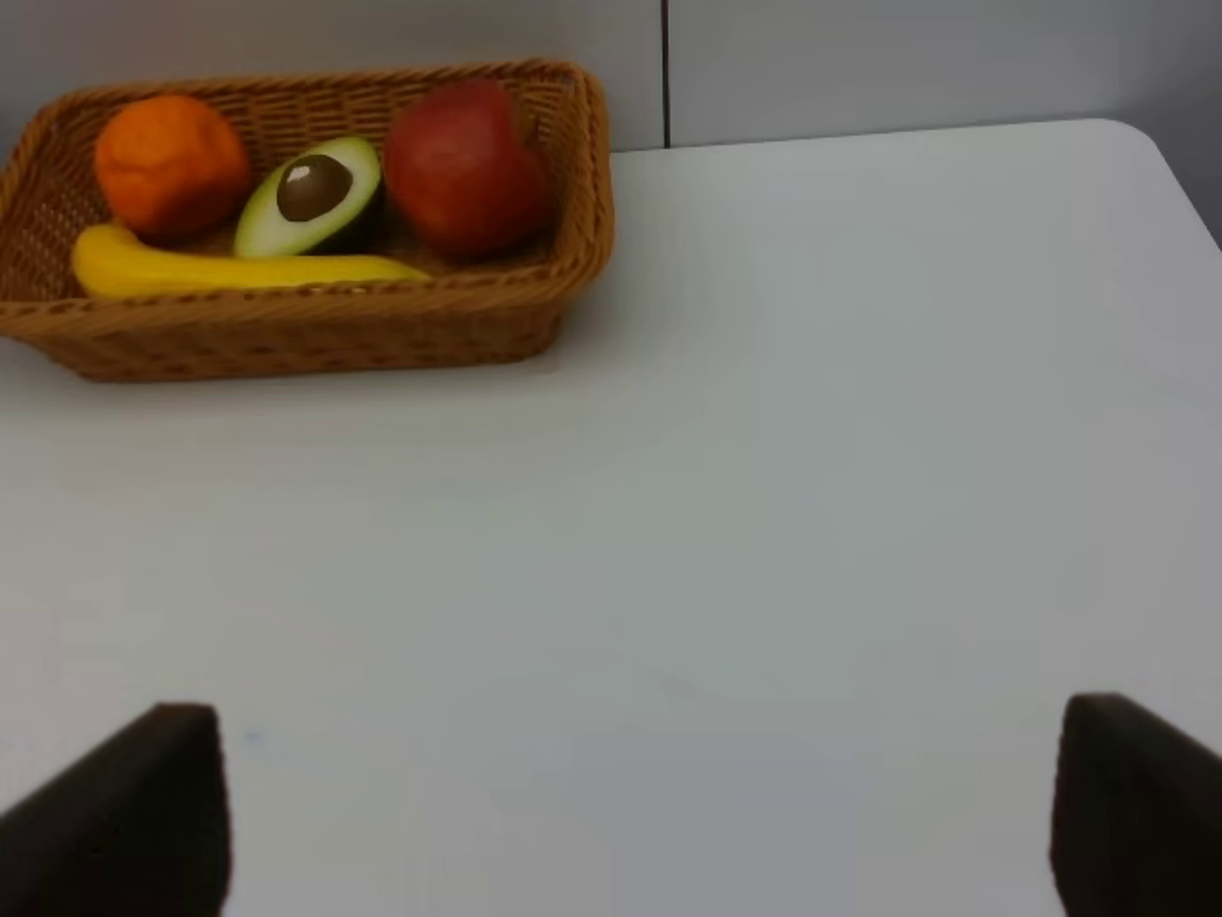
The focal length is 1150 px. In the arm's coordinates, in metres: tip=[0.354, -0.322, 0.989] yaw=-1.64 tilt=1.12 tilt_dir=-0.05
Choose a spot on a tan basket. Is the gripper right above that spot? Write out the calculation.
Tan basket: pixel (482, 314)
Where the gripper would land: below the picture
Gap right in the picture ≈ -0.063 m
Gap up in the picture ≈ 0.318 m
Picture right, in the arm's axes = (cos(yaw), sin(yaw)) = (cos(-1.64), sin(-1.64)) = (-0.069, -0.998)
Picture up, in the arm's axes = (-sin(yaw), cos(yaw)) = (0.998, -0.069)
Move = gap right × picture right + gap up × picture up = -0.063 × (-0.069, -0.998) + 0.318 × (0.998, -0.069) = (0.322, 0.041) m
Target = tip + move = (0.354, -0.322) + (0.322, 0.041) = (0.676, -0.281) m
Distance to move = √(0.322² + 0.041²) = 0.325 m
Lined up (within 0.02 m)? 0.325 ≥ 0.02, so no
